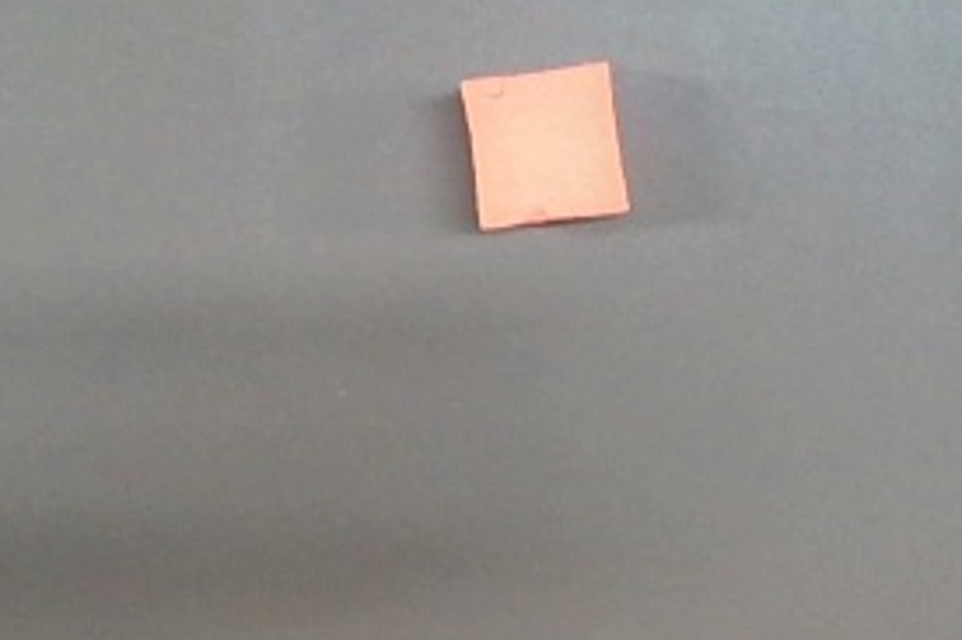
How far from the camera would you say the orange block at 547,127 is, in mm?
Roughly 559mm
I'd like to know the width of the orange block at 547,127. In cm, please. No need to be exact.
Roughly 6cm
